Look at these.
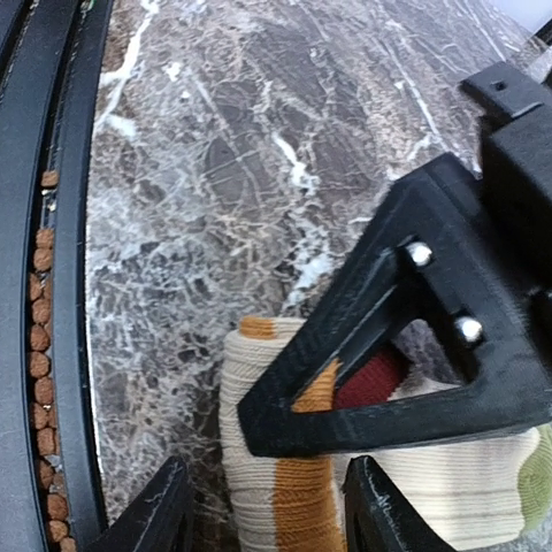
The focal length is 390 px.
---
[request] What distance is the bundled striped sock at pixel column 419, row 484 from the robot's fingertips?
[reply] roughly 7.3 centimetres
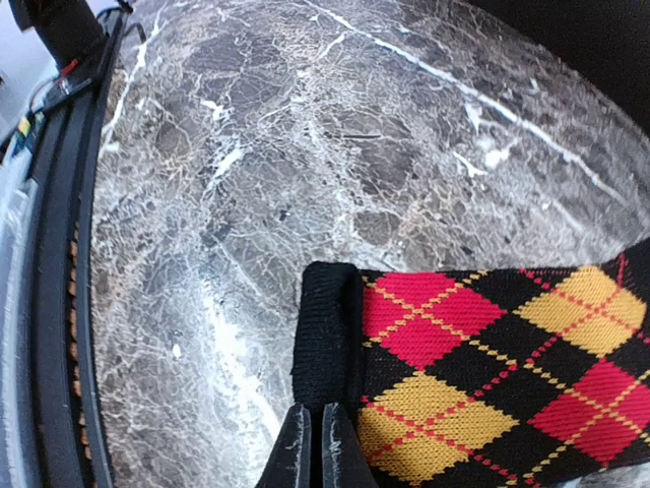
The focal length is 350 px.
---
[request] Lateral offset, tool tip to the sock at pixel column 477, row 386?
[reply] Best guess: 4.8 centimetres to the right.
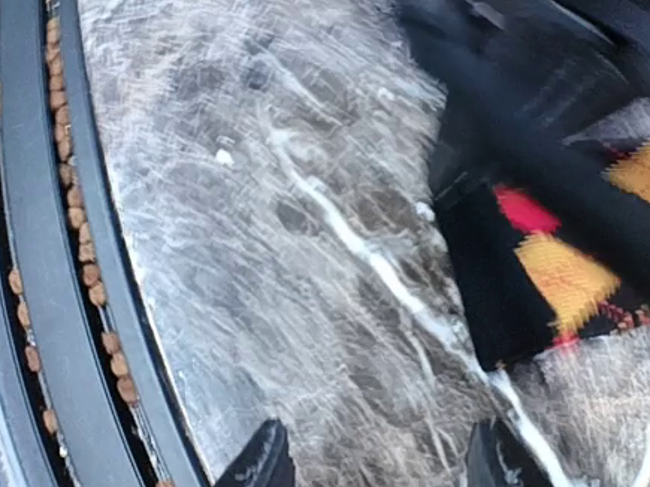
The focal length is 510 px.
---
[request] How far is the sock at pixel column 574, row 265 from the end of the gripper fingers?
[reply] I estimate 9.8 centimetres.
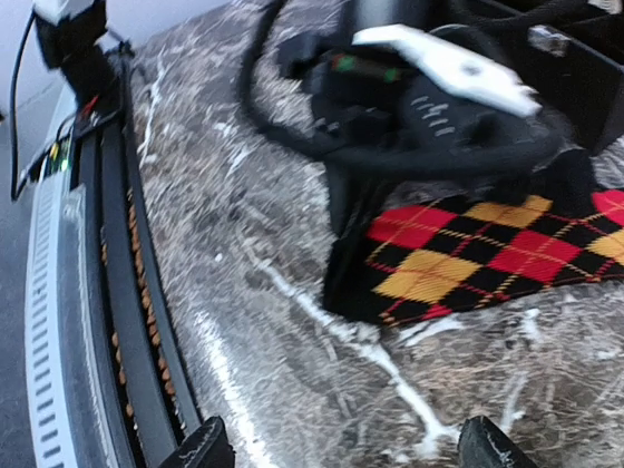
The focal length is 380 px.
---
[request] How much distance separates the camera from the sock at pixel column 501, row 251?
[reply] Close to 20.1 centimetres.
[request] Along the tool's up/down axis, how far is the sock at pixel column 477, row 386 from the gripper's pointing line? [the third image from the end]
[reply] You need 1.0 centimetres up.
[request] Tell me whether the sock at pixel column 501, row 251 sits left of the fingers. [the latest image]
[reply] nope
